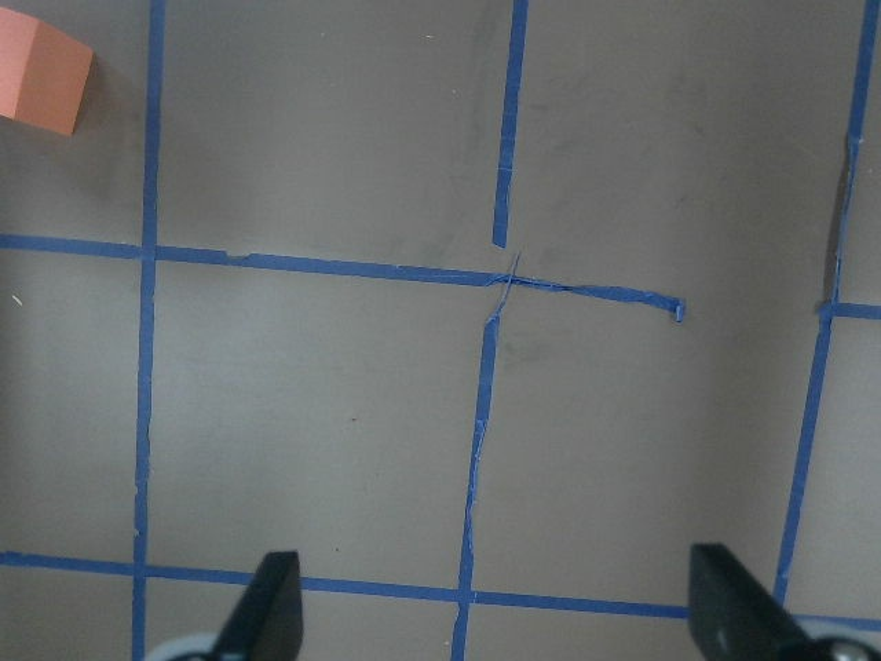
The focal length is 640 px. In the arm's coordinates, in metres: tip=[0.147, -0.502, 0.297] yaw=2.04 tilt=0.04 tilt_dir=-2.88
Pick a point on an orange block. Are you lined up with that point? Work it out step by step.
Orange block: at (44, 65)
Spot straight below the gripper: (460, 385)
Gap right in the picture ≈ -0.253 m
Gap up in the picture ≈ 0.211 m
Picture right, in the arm's axes = (cos(yaw), sin(yaw)) = (cos(2.04), sin(2.04)) = (-0.452, 0.892)
Picture up, in the arm's axes = (-sin(yaw), cos(yaw)) = (-0.892, -0.452)
Move = gap right · picture right + gap up · picture up = -0.253 · (-0.452, 0.892) + 0.211 · (-0.892, -0.452) = (-0.074, -0.321) m
Goal = tip + move = (0.147, -0.502) + (-0.074, -0.321) = (0.073, -0.823) m
Length of the move = √((-0.074)² + (-0.321)²) = 0.329 m
Lined up (within 0.02 m)? 0.329 ≥ 0.02, so no
